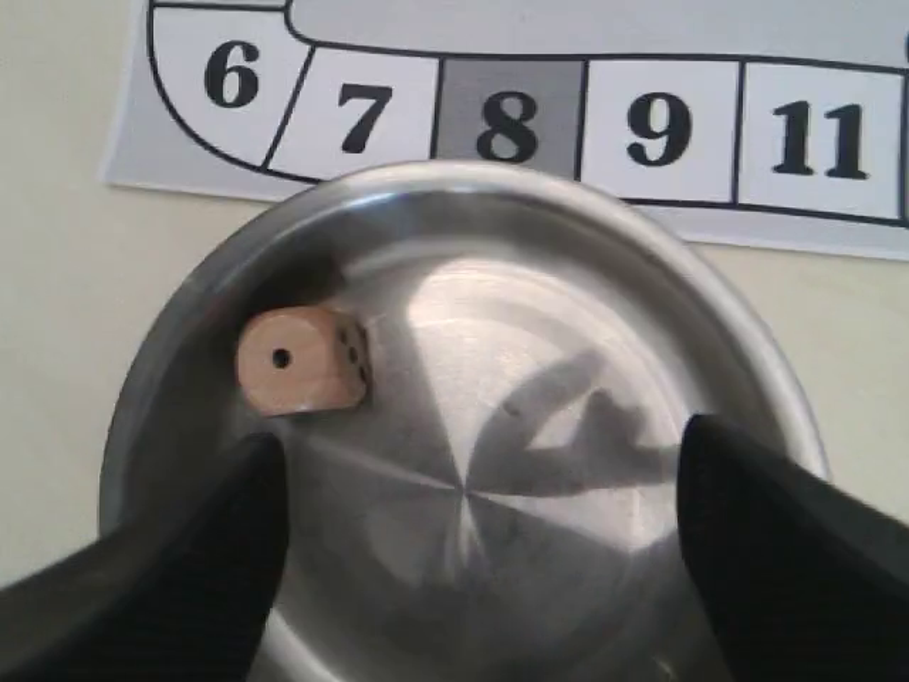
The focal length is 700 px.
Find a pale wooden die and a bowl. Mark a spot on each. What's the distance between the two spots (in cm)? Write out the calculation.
Pale wooden die: pixel (301, 355), depth ≈ 19.3 cm
Bowl: pixel (485, 512), depth ≈ 21.0 cm
Difference across the image ≈ 7.0 cm
Depth difference = 21.0 - 19.3 = 1.7 cm
Straight-line distance = sqrt(difference across the image^2 + depth difference^2) = sqrt(7.0^2 + 1.7^2) = 7.2 cm
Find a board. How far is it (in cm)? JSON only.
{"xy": [749, 121], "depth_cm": 21.3}
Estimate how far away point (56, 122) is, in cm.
24.2
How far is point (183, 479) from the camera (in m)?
0.20
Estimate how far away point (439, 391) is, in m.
0.22
